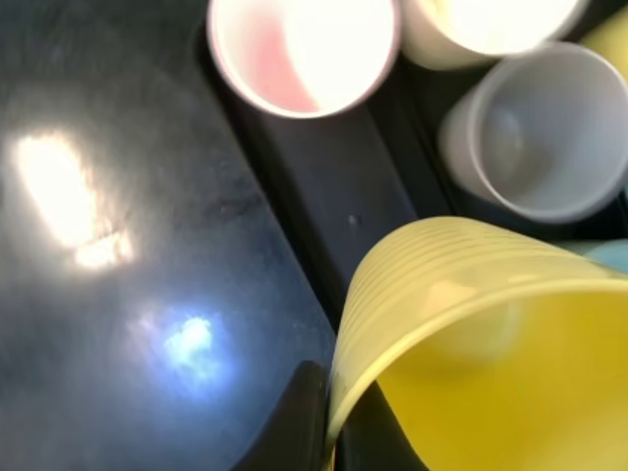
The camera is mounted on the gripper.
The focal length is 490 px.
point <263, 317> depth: 29.6 cm.
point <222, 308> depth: 29.2 cm.
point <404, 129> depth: 28.8 cm.
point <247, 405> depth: 29.9 cm.
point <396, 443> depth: 6.7 cm.
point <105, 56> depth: 27.3 cm.
